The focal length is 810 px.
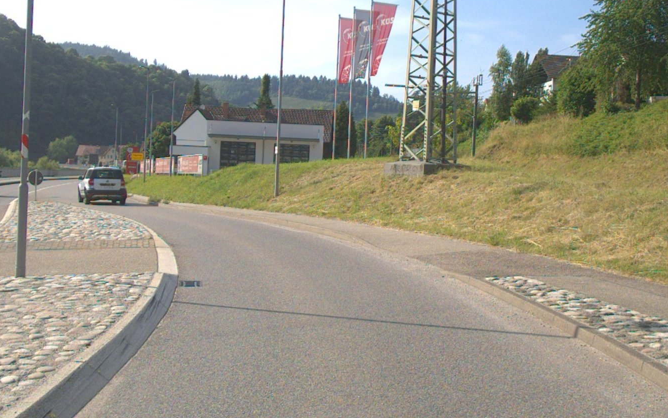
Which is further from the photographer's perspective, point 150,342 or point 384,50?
point 384,50

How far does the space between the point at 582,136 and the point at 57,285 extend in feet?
182

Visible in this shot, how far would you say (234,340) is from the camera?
23.2 ft

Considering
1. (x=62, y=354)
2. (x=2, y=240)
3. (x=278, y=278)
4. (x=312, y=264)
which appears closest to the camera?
(x=62, y=354)

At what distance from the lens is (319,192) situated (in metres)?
27.5

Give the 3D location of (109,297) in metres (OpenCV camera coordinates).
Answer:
(-2.27, 0.85, 8.23)

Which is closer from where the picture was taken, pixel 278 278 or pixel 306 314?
pixel 306 314

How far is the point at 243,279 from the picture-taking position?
10.9m

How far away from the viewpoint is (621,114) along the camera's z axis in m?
56.9

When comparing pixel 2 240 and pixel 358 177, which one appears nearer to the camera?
pixel 2 240

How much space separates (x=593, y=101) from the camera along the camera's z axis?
259 feet

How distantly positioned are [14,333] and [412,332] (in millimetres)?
3433

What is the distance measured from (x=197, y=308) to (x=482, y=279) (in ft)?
13.3

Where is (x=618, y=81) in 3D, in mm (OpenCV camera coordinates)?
(26252, -11164, 73791)

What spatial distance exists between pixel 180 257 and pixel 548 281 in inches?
243

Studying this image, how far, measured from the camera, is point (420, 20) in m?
25.2

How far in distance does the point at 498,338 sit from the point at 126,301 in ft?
11.8

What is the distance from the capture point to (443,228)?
18.0m

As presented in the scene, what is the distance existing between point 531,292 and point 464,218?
925 centimetres

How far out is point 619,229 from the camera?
13902 mm

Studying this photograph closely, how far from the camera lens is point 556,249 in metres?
13.7

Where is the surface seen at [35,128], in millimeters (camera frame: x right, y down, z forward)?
(-3747, -955, 10127)

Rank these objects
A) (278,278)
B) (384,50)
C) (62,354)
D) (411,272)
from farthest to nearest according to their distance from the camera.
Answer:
1. (384,50)
2. (411,272)
3. (278,278)
4. (62,354)
